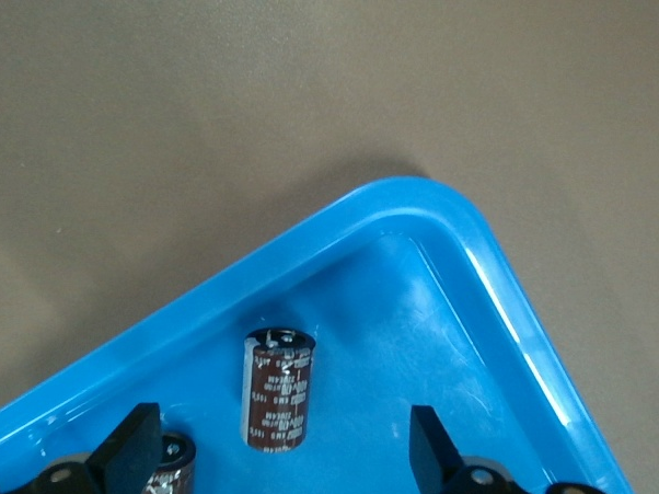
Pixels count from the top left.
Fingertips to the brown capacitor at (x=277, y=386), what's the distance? 0.6 in
